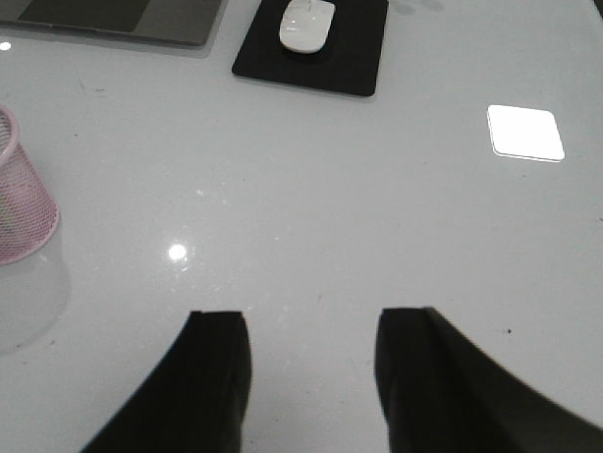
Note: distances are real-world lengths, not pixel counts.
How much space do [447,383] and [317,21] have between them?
0.555m

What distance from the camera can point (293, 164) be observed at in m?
0.471

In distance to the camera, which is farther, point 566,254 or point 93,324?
point 566,254

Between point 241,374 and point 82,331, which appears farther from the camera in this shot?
point 82,331

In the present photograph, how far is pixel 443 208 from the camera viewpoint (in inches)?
17.68

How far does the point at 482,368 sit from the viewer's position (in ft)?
0.280

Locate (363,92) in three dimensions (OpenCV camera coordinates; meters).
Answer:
(0.069, -0.149, 0.536)

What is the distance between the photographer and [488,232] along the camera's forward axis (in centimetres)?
43.7

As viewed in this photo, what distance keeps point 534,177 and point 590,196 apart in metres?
0.053

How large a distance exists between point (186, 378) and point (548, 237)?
16.77 inches

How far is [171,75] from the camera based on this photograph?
0.536 m

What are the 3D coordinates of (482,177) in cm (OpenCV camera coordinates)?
(17.7, -4.8, 47.5)

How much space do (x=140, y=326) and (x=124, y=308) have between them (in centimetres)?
2.1

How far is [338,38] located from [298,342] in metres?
0.391

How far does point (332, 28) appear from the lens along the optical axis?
0.604 meters

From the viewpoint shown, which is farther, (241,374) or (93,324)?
(93,324)

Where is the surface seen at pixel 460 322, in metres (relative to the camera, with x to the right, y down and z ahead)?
(0.125, 0.076, 0.384)

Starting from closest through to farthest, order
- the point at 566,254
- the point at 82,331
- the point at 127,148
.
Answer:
1. the point at 82,331
2. the point at 566,254
3. the point at 127,148

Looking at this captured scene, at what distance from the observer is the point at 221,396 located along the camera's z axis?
0.082 metres

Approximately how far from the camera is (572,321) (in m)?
0.391

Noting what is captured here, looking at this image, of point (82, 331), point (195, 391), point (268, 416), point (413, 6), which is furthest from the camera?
point (413, 6)

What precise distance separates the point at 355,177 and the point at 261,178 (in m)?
0.090

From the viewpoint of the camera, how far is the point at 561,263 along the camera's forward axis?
422 mm
